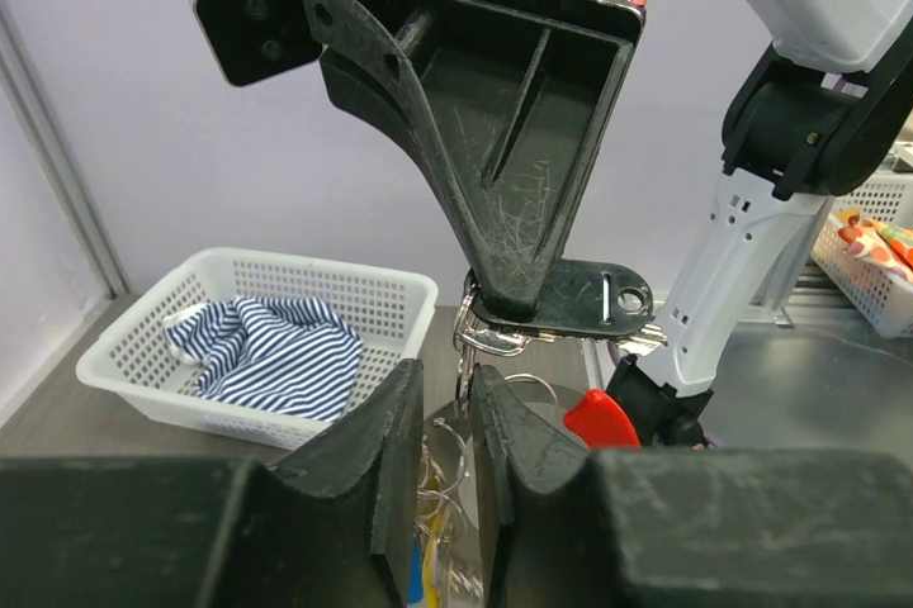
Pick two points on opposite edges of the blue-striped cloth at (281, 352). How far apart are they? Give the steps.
Actual span ≈ 24.2 cm
Edge pixels: (165, 331), (356, 367)
Span in pixels = √((356 − 165)² + (367 − 331)²) = 194 px
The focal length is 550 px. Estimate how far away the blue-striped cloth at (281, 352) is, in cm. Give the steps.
Depth = focal length × actual span / span in pixels = 550 × 24.2 / 194 = 68.6 cm
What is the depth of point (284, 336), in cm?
68.9
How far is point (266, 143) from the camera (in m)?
0.727
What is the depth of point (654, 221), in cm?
77.0
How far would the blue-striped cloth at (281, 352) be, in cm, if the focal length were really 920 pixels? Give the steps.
Depth = focal length × actual span / span in pixels = 920 × 24.2 / 194 = 114.8 cm
